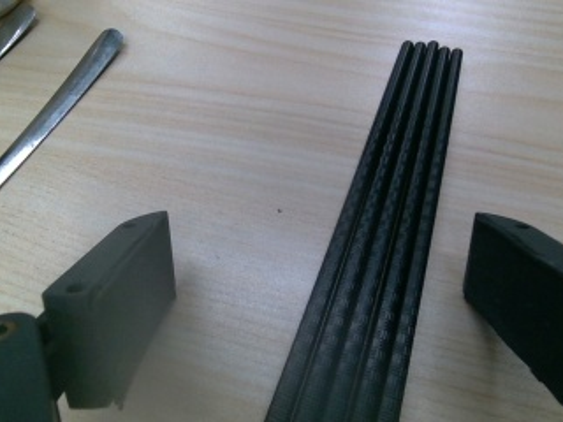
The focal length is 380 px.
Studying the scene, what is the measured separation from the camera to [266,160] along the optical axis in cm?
12.4

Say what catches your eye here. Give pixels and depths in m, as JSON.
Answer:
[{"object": "wooden bench", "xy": [222, 132], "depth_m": 0.130}, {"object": "table", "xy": [248, 113], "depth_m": 0.134}]

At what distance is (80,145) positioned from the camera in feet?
0.420

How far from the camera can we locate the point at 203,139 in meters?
0.129

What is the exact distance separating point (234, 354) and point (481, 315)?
6.5cm

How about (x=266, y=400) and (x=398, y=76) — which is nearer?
(x=266, y=400)

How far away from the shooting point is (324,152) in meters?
0.126

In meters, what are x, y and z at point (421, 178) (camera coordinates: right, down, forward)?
(0.043, -0.010, 0.117)

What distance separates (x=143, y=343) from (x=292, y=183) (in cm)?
6.4

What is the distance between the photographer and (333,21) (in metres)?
0.158

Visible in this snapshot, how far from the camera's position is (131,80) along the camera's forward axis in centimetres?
14.2

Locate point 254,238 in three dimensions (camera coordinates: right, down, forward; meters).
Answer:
(-0.008, 0.008, 0.111)

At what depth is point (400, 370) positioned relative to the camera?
91 millimetres

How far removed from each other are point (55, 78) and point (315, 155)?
10.3 centimetres

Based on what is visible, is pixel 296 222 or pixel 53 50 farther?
pixel 53 50

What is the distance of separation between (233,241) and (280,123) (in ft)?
0.151

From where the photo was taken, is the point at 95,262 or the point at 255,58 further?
the point at 255,58

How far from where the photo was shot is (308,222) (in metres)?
0.113
